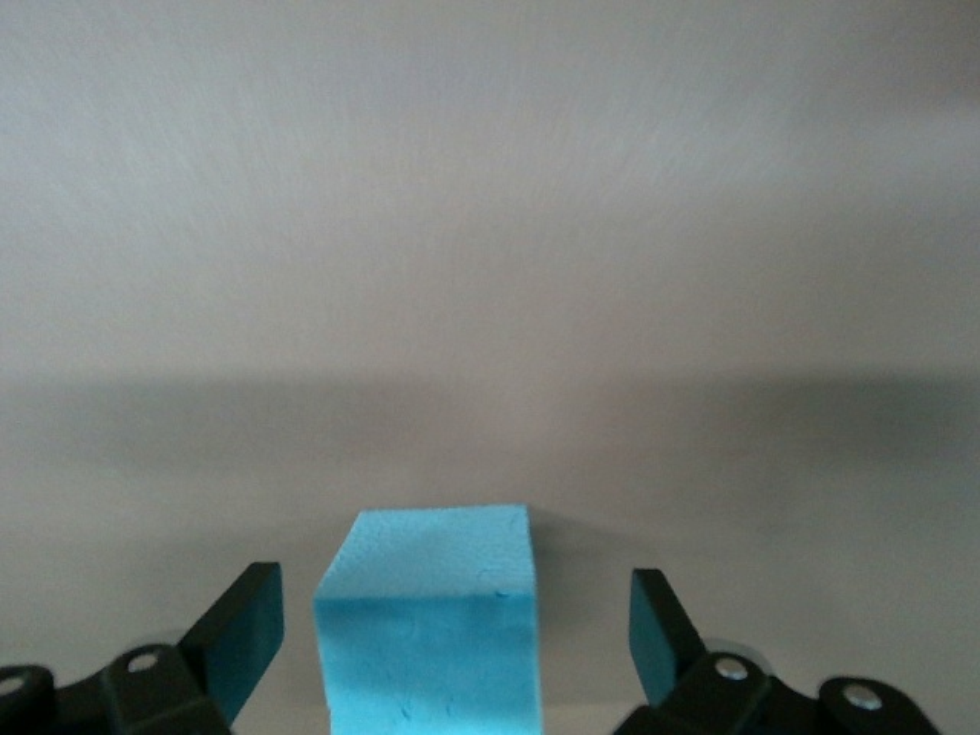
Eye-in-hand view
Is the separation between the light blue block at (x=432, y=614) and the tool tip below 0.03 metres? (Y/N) Y
